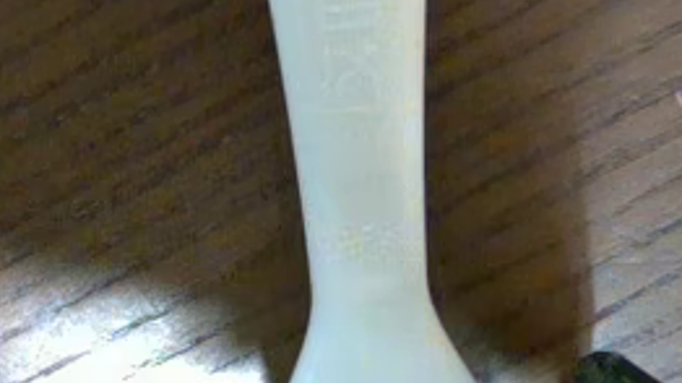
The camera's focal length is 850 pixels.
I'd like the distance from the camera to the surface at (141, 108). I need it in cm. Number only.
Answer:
8.8
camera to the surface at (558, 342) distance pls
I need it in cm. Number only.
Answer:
10.3
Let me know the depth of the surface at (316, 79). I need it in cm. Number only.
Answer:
8.4
